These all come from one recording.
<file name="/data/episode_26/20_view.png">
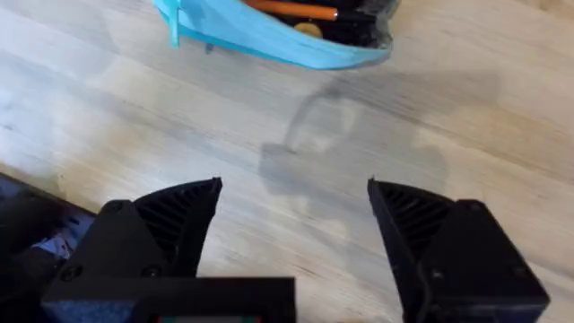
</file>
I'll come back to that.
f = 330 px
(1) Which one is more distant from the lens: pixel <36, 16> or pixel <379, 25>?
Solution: Pixel <36, 16>
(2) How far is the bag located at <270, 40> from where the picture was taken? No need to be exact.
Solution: ~0.28 m
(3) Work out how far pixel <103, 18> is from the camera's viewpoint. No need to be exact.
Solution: ~0.36 m
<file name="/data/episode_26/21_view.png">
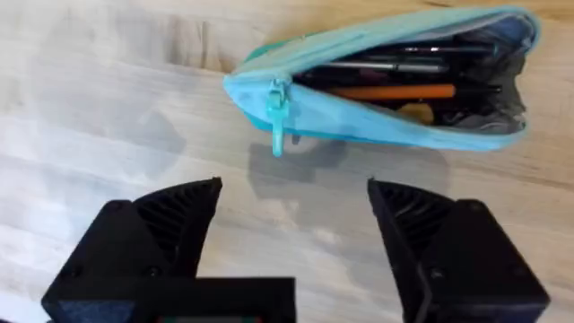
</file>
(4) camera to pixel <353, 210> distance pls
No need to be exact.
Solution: ~0.33 m
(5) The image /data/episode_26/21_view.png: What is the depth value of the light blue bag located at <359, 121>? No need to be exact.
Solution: ~0.24 m
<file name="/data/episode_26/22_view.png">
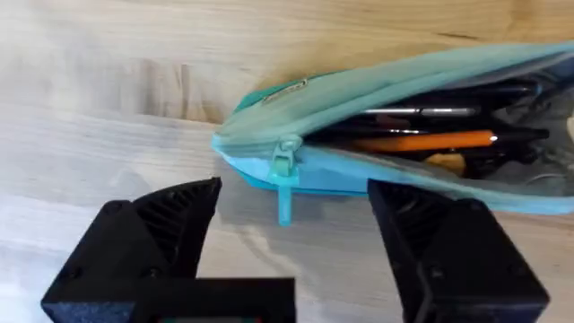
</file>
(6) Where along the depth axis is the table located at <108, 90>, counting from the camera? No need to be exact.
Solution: ~0.28 m
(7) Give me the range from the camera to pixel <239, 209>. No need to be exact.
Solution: ~0.28 m
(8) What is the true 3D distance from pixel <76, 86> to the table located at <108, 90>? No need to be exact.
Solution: ~0.03 m
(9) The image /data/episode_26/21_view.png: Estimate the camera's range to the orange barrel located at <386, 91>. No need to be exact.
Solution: ~0.26 m
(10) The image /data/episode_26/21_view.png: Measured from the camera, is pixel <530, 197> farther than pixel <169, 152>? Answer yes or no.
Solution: No
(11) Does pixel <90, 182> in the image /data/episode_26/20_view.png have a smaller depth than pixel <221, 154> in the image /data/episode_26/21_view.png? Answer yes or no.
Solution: No
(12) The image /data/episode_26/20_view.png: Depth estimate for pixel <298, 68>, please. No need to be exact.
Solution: ~0.34 m
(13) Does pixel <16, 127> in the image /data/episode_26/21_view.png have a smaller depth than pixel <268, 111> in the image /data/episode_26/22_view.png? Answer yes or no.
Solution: No
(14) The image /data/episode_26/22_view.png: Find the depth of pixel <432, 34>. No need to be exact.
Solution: ~0.25 m
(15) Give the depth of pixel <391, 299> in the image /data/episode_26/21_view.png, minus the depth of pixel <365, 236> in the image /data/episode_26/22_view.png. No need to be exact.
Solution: 0.06 m
